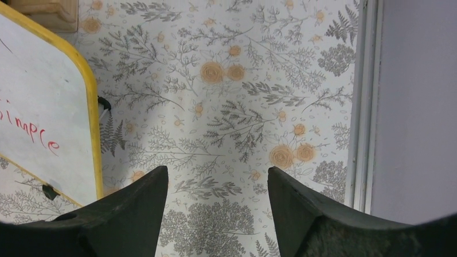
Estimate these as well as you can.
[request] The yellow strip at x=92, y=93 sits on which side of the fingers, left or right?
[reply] left
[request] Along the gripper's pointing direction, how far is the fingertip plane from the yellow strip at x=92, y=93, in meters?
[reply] 0.06 m
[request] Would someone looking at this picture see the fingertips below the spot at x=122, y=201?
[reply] no
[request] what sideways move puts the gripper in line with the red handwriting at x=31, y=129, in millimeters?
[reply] left: 198 mm
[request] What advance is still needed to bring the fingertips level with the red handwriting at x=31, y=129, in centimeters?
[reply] 9 cm
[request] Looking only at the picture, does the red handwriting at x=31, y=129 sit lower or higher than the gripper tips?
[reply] higher
